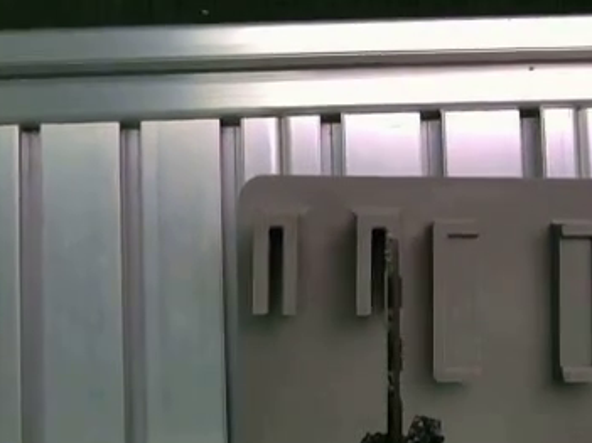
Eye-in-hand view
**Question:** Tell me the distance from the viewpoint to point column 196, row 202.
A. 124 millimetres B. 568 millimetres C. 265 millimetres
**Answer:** C. 265 millimetres

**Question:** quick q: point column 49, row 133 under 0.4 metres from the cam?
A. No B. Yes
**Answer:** B. Yes

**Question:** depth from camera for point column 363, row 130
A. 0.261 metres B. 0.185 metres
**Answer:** A. 0.261 metres

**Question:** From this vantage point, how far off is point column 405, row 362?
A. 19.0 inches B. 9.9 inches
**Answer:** B. 9.9 inches

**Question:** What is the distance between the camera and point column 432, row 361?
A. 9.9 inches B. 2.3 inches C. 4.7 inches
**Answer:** A. 9.9 inches

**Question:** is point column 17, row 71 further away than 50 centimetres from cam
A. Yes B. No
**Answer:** B. No

